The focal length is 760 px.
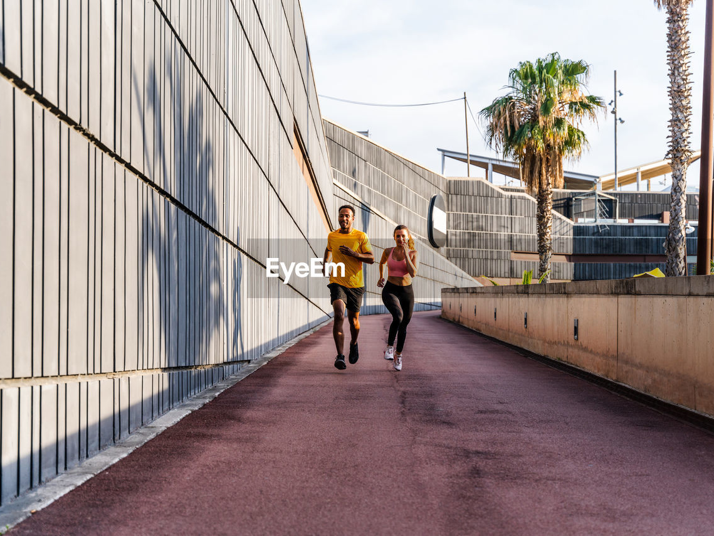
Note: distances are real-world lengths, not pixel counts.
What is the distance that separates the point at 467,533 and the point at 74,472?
218cm

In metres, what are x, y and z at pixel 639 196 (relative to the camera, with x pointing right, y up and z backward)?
(22.20, 5.60, -59.86)

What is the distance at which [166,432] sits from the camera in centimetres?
531

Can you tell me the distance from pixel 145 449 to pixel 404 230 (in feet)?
17.6

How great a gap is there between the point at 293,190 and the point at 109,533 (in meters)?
14.8

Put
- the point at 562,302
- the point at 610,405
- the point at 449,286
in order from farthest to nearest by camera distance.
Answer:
the point at 449,286
the point at 562,302
the point at 610,405

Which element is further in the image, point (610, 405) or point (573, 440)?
point (610, 405)

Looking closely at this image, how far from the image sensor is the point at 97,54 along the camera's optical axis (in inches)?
184

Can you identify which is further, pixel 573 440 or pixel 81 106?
pixel 573 440

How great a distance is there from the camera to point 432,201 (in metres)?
53.3

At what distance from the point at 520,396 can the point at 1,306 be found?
16.7ft

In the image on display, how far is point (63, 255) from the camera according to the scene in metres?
4.08

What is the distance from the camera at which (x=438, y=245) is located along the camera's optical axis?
53209 millimetres

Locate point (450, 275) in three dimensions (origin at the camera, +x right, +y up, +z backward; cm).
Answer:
(599, -50, -4889)

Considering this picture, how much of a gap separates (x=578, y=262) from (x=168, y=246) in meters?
52.3

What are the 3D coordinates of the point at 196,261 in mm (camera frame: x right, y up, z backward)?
(-1528, 63, -7299)

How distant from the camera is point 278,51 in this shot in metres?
15.0

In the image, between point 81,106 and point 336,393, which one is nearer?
point 81,106

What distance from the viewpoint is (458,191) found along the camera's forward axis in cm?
5643

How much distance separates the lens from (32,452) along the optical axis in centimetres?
369

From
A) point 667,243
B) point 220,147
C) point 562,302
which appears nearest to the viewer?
point 220,147

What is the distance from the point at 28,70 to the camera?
3.65 meters

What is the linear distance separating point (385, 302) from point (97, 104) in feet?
19.0
